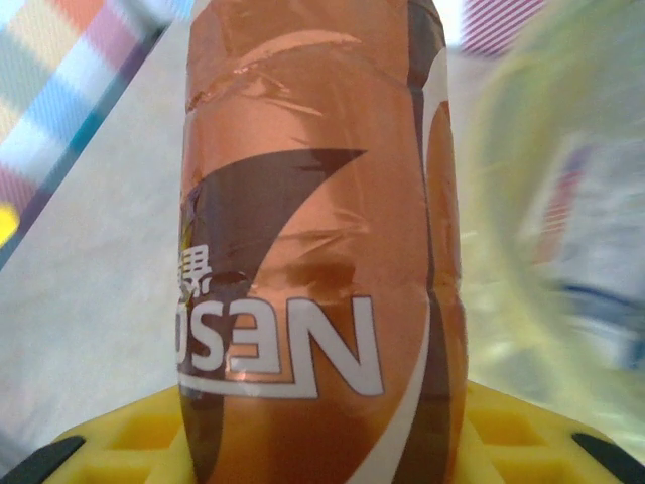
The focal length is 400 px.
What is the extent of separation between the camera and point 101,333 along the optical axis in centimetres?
52.8

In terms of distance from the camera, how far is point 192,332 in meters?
0.062

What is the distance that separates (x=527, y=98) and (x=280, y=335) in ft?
0.654

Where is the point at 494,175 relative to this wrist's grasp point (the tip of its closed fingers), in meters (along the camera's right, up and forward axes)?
(0.077, 0.065, 0.082)

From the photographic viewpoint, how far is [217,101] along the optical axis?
6.8 centimetres

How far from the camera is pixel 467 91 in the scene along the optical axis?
526 millimetres

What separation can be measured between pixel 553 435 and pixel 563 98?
222 mm

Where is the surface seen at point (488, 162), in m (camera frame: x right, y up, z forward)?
(0.077, 0.036, 0.178)

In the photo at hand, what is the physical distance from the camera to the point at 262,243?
58 millimetres

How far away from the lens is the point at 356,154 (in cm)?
6.2

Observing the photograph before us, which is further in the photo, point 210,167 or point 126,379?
point 126,379

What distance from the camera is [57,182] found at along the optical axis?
0.717 metres

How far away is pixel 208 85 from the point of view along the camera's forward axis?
0.071 m

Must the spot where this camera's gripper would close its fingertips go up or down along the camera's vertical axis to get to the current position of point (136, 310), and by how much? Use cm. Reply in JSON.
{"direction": "down", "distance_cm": 5.4}

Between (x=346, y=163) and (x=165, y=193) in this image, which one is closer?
(x=346, y=163)

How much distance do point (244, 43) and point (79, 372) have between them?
0.573 m

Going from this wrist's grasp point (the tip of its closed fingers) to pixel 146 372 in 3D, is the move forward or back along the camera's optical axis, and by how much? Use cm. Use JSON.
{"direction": "forward", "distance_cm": 39.5}

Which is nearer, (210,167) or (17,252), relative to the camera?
(210,167)

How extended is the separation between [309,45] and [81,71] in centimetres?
81.4

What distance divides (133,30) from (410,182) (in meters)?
0.900

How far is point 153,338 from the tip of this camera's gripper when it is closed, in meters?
0.470

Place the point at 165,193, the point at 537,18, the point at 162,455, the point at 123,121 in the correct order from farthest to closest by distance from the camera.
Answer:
the point at 123,121 → the point at 165,193 → the point at 537,18 → the point at 162,455

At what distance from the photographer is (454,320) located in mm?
63

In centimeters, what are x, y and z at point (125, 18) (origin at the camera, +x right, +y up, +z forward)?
(-36.8, 43.0, 75.0)

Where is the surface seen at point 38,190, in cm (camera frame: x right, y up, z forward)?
(-49.3, 9.4, 69.3)

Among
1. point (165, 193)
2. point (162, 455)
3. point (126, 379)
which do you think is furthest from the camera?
point (165, 193)
